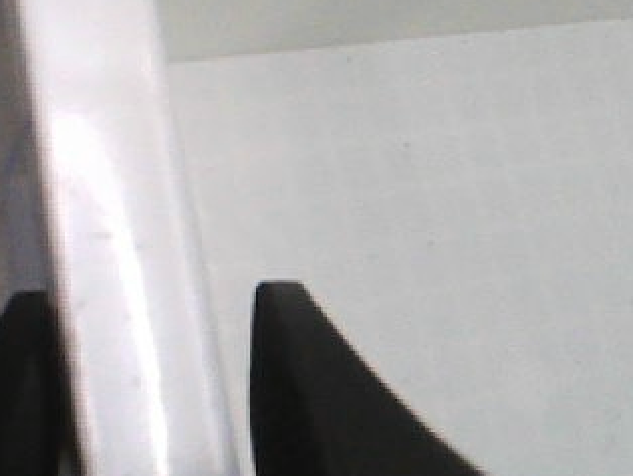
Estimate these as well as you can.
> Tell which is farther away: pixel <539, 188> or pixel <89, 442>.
pixel <539, 188>
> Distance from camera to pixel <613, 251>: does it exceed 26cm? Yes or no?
yes
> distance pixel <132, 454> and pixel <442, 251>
27.2cm
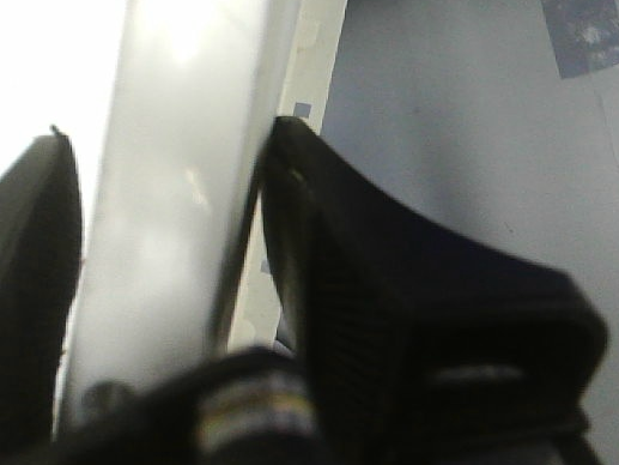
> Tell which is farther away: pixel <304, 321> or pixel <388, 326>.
pixel <304, 321>
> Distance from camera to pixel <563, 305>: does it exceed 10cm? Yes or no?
no
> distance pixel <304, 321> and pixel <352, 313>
2.5cm
